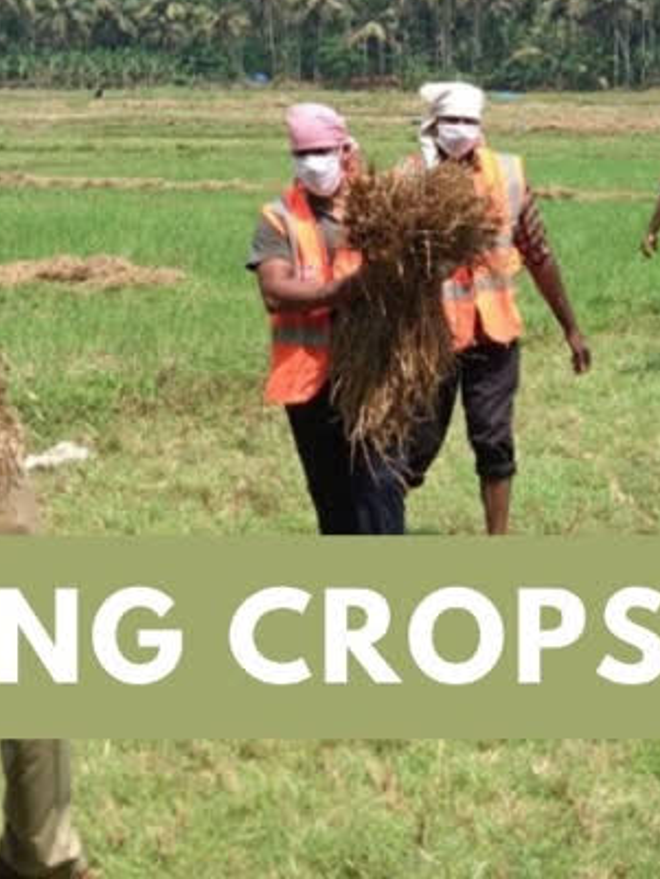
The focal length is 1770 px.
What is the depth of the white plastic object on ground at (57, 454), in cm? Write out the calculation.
Endpoints: (23, 464), (89, 448)
Physical size ≈ 31.8 cm
Size in pixels = √((89 - 23)² + (464 - 448)²) = 68 px
Distance = focal length × physical size / size in pixels = 1770 × 31.8 / 68 = 827.7 cm
